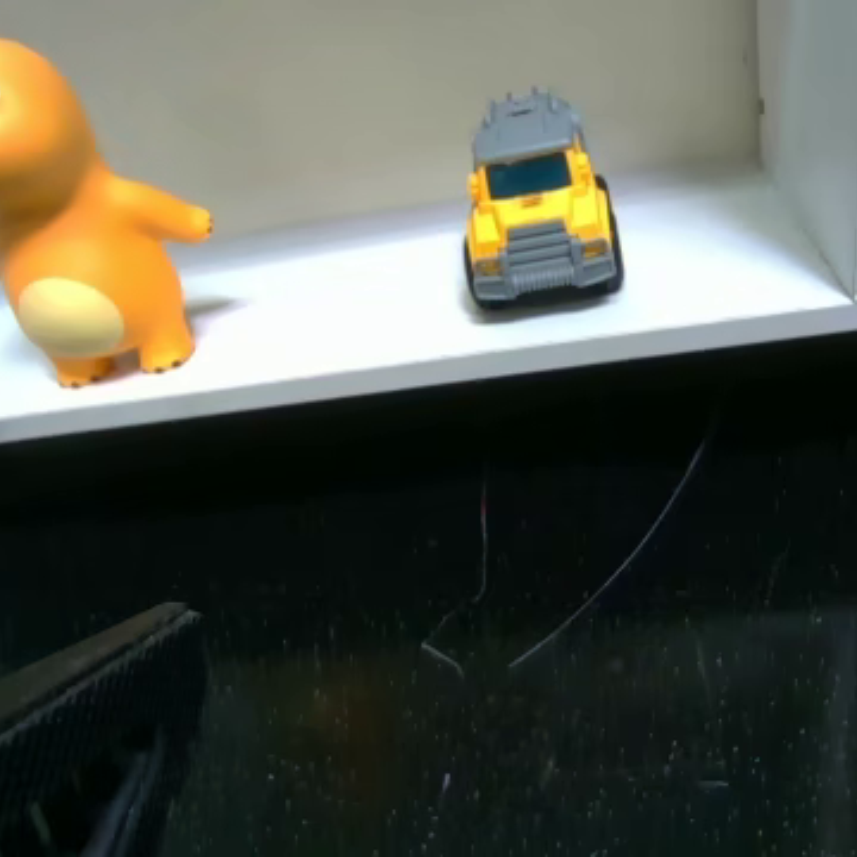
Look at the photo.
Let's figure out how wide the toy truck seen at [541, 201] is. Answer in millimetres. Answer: 55 millimetres or so.
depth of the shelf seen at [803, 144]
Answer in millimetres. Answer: It's about 329 millimetres away.
